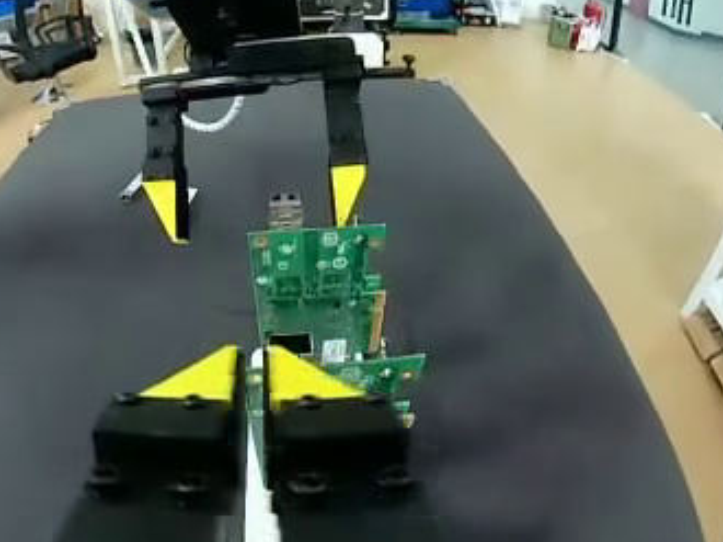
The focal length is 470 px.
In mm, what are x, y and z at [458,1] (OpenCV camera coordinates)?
(957, -2281, 3505)

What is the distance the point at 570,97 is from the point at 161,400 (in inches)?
119.74

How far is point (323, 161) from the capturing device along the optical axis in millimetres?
531

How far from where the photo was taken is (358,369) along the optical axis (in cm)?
15.9

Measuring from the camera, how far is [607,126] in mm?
2320

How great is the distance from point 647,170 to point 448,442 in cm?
226.9

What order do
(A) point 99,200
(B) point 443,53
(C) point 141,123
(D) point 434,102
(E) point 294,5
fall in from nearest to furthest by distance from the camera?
(E) point 294,5 → (A) point 99,200 → (C) point 141,123 → (D) point 434,102 → (B) point 443,53

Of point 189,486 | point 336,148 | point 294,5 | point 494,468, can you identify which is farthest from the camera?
point 494,468

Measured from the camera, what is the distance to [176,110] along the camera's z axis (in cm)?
24.8

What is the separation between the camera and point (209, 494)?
71 millimetres

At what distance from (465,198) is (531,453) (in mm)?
286

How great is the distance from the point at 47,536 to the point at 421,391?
267mm

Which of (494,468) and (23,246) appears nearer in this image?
(494,468)

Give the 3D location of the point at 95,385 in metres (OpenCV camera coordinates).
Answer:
(-0.189, 0.093, 0.295)

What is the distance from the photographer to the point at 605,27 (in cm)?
348.9

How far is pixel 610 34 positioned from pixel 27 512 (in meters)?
4.695

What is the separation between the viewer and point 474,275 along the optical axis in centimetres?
40.3

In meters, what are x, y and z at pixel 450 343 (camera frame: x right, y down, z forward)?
(0.069, 0.057, 0.350)

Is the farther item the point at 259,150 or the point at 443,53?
the point at 443,53

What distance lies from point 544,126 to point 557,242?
6.997 ft

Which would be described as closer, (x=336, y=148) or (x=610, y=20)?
(x=336, y=148)

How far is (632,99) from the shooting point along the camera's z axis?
2.635 m

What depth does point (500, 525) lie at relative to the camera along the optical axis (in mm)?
245
